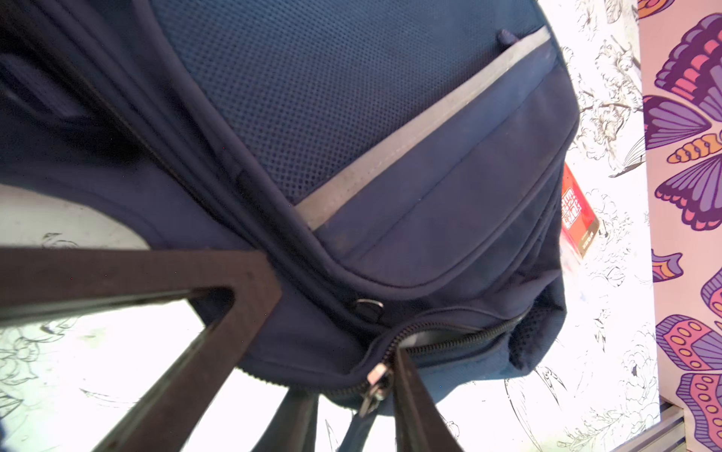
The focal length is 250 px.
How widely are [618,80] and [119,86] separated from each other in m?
0.57

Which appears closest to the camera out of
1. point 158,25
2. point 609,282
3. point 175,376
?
point 175,376

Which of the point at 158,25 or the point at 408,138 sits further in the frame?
the point at 408,138

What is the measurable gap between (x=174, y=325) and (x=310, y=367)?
0.424ft

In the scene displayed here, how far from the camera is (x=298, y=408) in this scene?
0.07 meters

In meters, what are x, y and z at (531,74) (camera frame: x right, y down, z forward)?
(0.111, -0.085, 0.159)

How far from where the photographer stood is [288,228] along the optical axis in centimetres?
8.3

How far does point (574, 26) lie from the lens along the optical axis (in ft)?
1.11

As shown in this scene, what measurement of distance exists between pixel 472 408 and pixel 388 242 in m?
0.25

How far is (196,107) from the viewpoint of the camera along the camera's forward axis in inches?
2.99

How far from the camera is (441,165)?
0.11 metres

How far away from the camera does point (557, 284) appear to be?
6.35 inches

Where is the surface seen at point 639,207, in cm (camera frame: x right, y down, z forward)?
(43.0, -1.8, 38.2)

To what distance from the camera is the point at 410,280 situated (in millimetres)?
94

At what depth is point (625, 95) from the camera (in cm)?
37.9

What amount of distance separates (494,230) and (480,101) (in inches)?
2.44

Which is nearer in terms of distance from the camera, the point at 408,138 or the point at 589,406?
the point at 408,138
